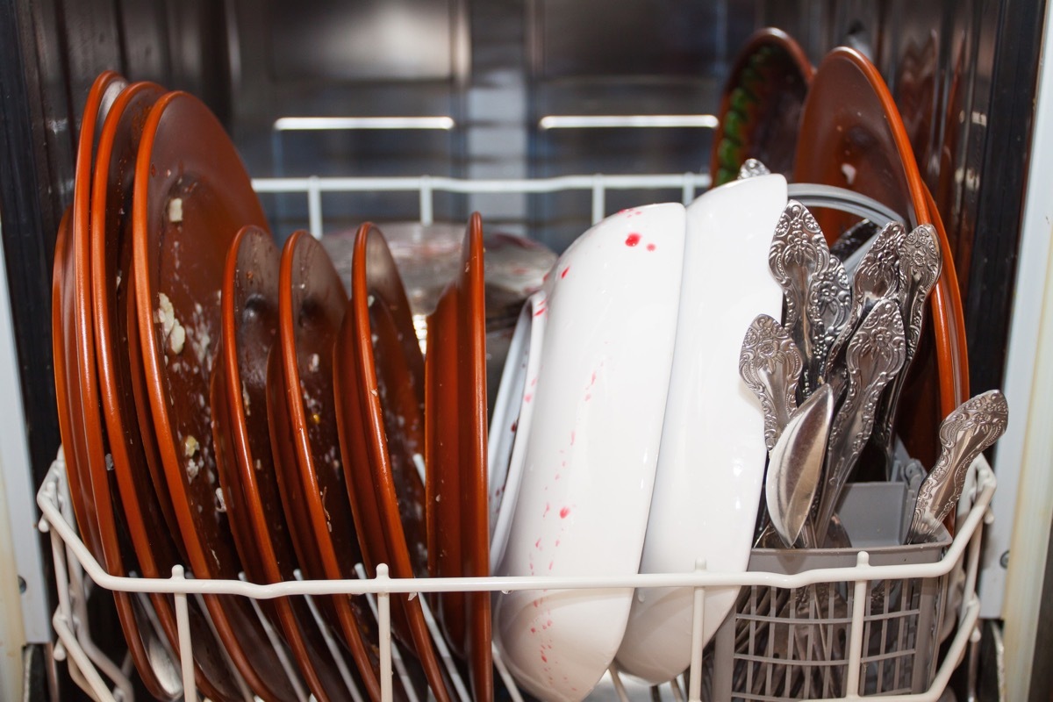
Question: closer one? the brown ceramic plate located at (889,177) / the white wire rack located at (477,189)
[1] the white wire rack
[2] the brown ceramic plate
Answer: 2

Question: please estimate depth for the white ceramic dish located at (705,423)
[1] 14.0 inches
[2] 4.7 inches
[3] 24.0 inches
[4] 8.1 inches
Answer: 3

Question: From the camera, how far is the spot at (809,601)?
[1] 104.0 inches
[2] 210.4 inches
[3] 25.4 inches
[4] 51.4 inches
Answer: 3

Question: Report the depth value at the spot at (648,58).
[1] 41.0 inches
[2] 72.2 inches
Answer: 1

